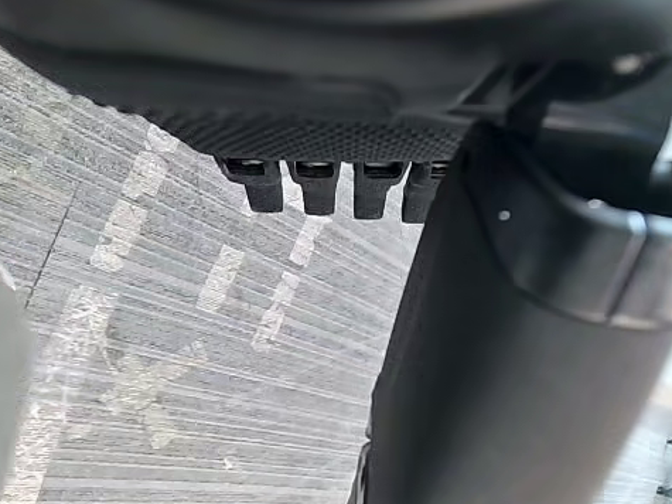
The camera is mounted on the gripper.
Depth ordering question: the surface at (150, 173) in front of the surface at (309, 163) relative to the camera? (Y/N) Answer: N.
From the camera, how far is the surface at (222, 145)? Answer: 8.9 cm.
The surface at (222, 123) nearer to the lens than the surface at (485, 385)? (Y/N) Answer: N.
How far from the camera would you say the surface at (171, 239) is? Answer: 64.1 cm.
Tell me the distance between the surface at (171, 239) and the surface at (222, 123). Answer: 60.7 cm.
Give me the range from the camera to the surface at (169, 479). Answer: 66.2 cm.
